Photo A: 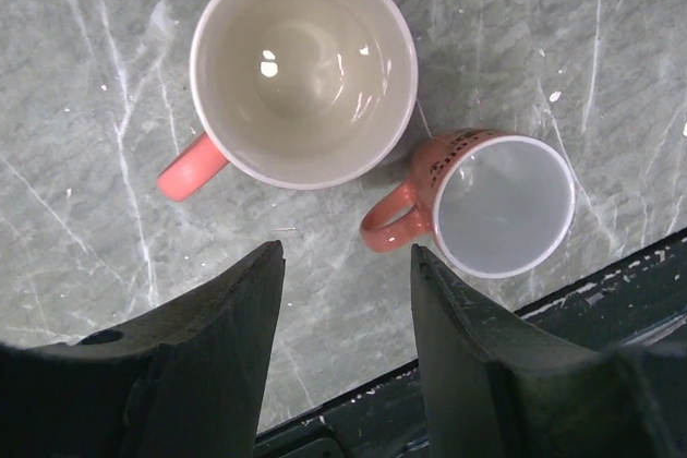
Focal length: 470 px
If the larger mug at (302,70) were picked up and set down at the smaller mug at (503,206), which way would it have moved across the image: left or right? Right.
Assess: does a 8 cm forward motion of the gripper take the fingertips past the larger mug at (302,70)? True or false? False.
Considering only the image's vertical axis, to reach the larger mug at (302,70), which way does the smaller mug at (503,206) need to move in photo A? Up.
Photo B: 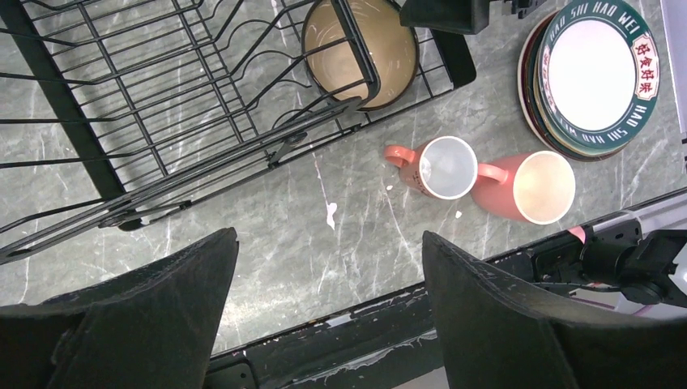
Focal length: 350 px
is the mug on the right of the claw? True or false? True.
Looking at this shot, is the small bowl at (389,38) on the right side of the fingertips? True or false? True.
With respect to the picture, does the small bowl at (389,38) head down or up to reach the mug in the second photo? Down.
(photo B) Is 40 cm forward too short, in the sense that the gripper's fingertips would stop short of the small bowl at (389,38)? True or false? False.
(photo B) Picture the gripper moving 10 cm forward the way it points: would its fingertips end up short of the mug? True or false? True.
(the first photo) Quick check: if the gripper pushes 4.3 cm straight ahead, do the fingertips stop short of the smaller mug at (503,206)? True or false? True.
